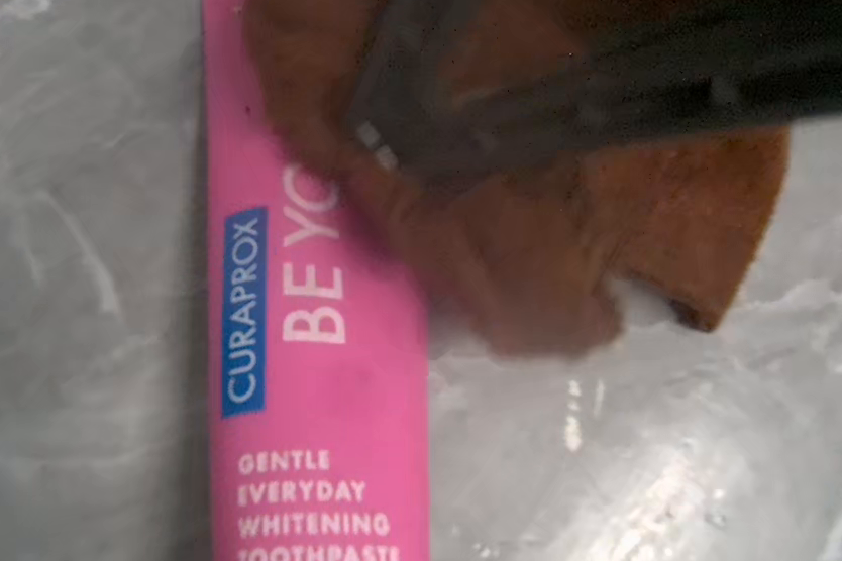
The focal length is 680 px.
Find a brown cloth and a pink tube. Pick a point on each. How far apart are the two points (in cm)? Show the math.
Brown cloth: at (650, 209), depth ≈ 11.9 cm
Pink tube: at (321, 494), depth ≈ 9.3 cm
Difference across the image ≈ 7.0 cm
Depth difference = 11.9 - 9.3 = 2.6 cm
Total distance = √(difference across the image² + depth difference²) = √(7.0² + 2.6²) = 7.5 cm
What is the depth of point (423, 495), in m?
0.102
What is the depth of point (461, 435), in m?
0.124
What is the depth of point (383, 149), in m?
0.103
